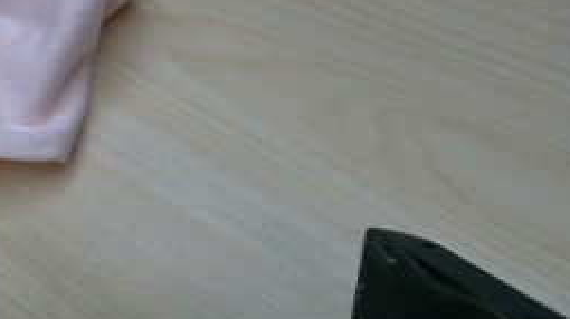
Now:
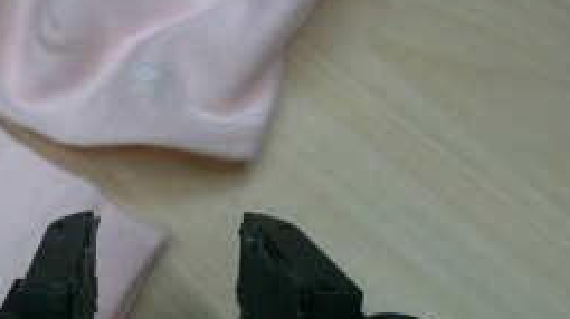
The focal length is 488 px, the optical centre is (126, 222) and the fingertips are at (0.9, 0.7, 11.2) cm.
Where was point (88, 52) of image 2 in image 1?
out of view
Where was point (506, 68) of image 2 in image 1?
[277, 59]
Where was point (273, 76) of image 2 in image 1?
[79, 89]
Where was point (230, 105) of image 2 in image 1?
[40, 116]
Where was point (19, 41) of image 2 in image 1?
out of view
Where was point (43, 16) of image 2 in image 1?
out of view
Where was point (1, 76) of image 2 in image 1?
out of view
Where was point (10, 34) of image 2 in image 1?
out of view
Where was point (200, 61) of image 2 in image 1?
[7, 83]
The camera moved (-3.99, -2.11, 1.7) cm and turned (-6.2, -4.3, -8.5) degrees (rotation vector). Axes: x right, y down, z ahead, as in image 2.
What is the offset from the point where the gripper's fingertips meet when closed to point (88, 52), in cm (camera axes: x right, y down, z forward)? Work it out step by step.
Same point in image 1: out of view, so can't triangulate
Depth: about 14.8 cm
Right of the camera = (x - centre x) * depth / focal length = (88 - 126) * 14.8 / 488 = -1.2 cm
Down from the camera = (y - centre y) * depth / focal length = (52 - 222) * 14.8 / 488 = -5.2 cm
From the fingertips = (right, down, depth) - fingertips = (-1.2, -5.2, 14.8) - (0.9, 0.7, 11.2) = (-2.1, -5.9, 3.6) cm
If I closed now, would that point be between the fingertips? no
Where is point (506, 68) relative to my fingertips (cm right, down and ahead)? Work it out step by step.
Same point in image 1: (277, 59)
Lens distortion: small
Without the rotation = (277, 59) rotated by (6.2, 4.3, 8.5) degrees = (354, 21)
Shift in x = 354 - 506 = -152 px
Pixels from centre = 354 - 126 = 228 px
Depth = (focal length * move right - pixels from centre * move ahead) / shift = (488 * (-3.99) - 228 * 1.7) / (-152) = (-1947.12 - 387.6) / (-152) = -2334.72 / (-152) = 15.4 cm
Right of the camera = (x - centre x) * depth / focal length = (506 - 126) * 15.4 / 488 = 12.0 cm
Down from the camera = (y - centre y) * depth / focal length = (68 - 222) * 15.4 / 488 = -4.9 cm
From the fingertips = (right, down, depth) - fingertips = (12.0, -4.9, 15.4) - (0.9, 0.7, 11.2) = (11.1, -5.6, 4.2) cm
If I closed now, would that point be between the fingertips? no
